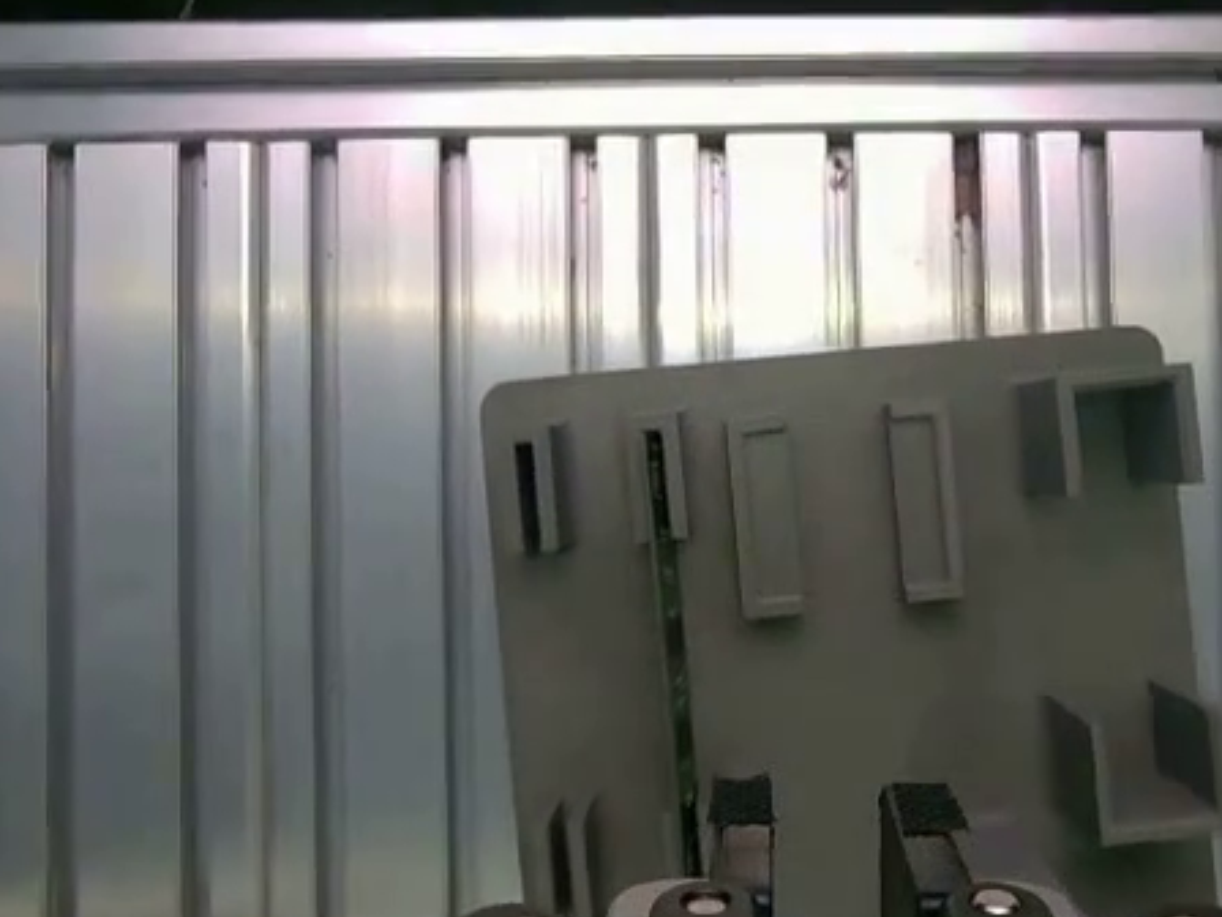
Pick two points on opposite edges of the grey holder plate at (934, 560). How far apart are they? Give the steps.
True size ≈ 20.5 cm
Edge pixels: (511, 727), (1193, 666)
Size in pixels = sqrt((1193 - 511)^2 + (727 - 666)^2) = 685 px
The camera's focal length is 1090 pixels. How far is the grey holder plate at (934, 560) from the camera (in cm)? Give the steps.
Distance = focal length * true size / size in pixels = 1090 * 20.5 / 685 = 32.6 cm
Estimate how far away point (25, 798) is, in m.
0.32
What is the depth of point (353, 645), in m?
0.33
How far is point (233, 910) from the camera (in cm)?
32.0
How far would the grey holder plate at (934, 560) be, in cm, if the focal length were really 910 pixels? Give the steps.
Distance = focal length * true size / size in pixels = 910 * 20.5 / 685 = 27.2 cm
